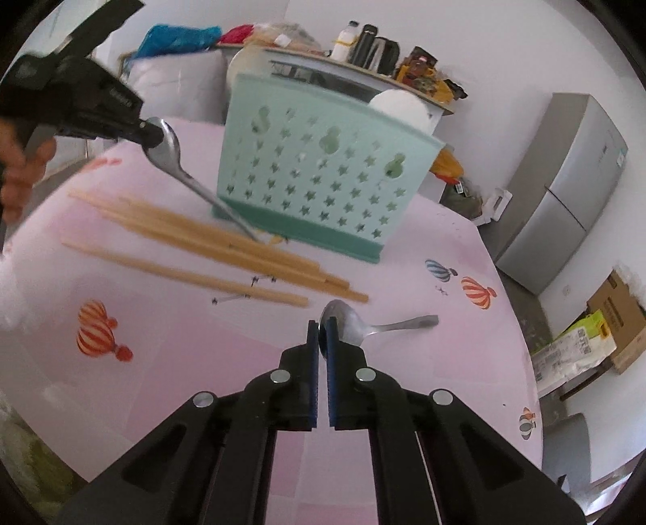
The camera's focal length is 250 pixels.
distance from camera to the point at (394, 61) = 74.0 centimeters
the point at (482, 298) observed depth = 29.8 centimeters
nearer the camera, the point at (223, 401) or the point at (200, 218) = the point at (223, 401)
